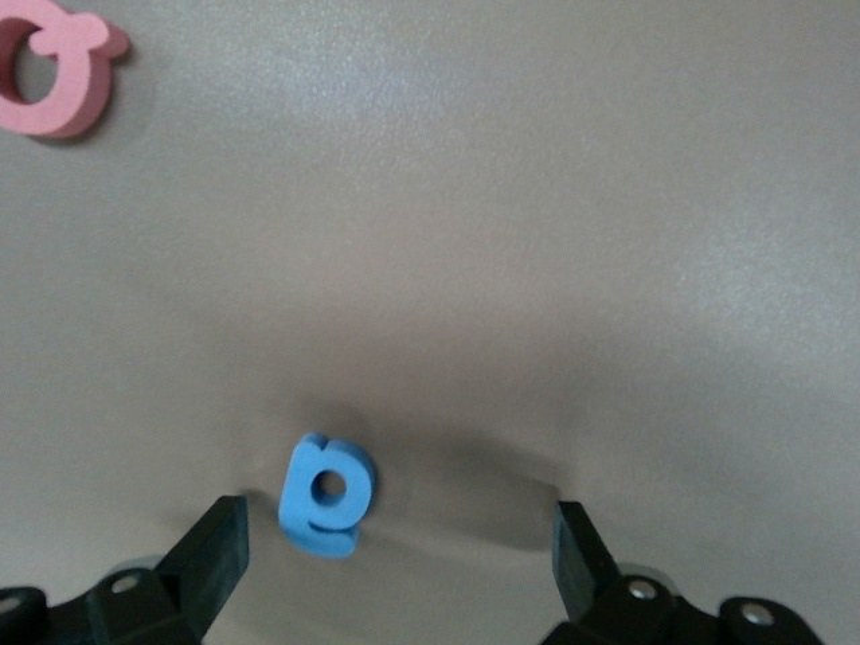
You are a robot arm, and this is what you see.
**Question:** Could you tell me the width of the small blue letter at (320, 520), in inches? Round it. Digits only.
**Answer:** 1

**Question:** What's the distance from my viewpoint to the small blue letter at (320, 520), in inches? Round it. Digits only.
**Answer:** 6

